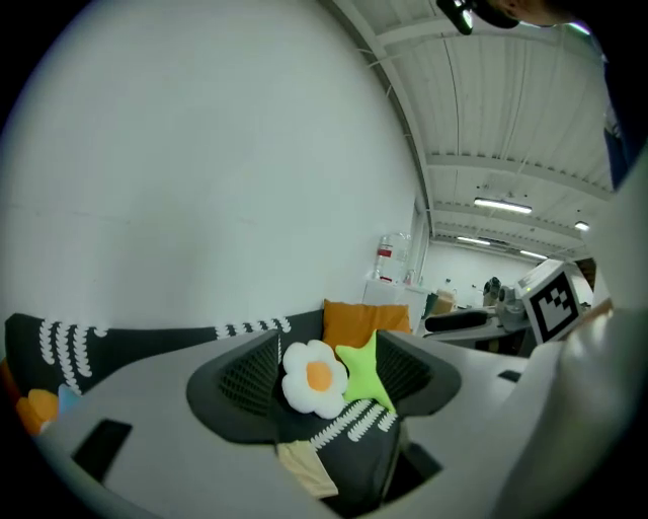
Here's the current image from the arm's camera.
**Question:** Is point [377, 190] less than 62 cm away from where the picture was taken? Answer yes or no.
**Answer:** No.

